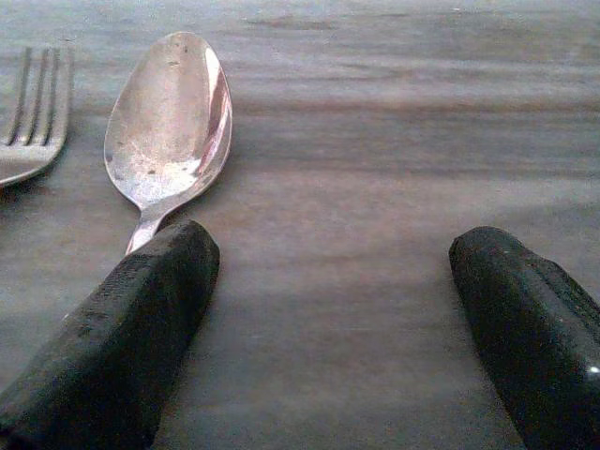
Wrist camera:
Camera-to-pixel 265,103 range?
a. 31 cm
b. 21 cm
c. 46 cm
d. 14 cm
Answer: d
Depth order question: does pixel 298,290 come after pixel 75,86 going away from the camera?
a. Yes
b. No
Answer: b
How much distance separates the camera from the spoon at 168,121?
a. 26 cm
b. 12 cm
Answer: b
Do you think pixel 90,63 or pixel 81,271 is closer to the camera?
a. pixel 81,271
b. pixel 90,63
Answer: a
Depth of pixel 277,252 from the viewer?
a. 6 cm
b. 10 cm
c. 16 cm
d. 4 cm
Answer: b
